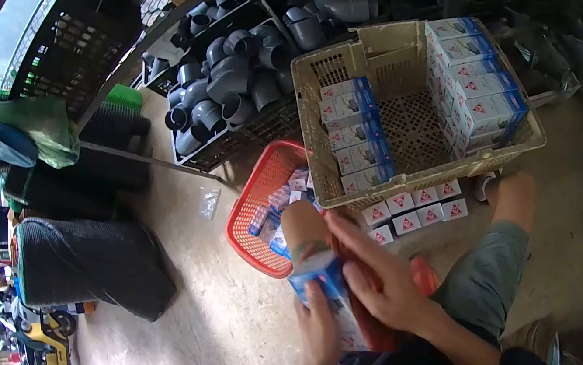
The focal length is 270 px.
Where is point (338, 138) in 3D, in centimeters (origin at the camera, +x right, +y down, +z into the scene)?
(11.6, -11.2, 65.8)

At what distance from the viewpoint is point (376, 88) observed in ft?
2.31

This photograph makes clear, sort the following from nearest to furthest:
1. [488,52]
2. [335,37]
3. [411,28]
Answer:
[488,52] < [411,28] < [335,37]

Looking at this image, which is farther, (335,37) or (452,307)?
(335,37)

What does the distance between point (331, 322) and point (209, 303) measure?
3.778ft

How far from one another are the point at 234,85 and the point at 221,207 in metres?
0.65

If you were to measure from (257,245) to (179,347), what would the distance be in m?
0.95

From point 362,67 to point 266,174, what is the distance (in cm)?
54.8

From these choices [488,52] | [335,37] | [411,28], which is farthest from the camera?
[335,37]

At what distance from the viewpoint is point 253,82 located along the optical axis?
2.859 ft

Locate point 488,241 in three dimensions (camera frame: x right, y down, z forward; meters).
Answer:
(0.392, 0.107, 0.420)

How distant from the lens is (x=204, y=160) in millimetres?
1102

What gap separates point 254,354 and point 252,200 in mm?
738

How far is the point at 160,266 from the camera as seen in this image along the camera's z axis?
1.35 meters

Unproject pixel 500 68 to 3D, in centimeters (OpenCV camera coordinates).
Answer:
(42.1, -26.2, 40.0)

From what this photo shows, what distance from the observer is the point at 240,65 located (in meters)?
0.86

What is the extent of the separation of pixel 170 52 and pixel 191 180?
0.95 metres

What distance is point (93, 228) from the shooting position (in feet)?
3.69

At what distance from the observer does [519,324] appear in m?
0.65

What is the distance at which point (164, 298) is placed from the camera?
1.35 m

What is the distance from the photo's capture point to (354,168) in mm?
629

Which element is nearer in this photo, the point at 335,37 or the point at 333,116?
the point at 333,116
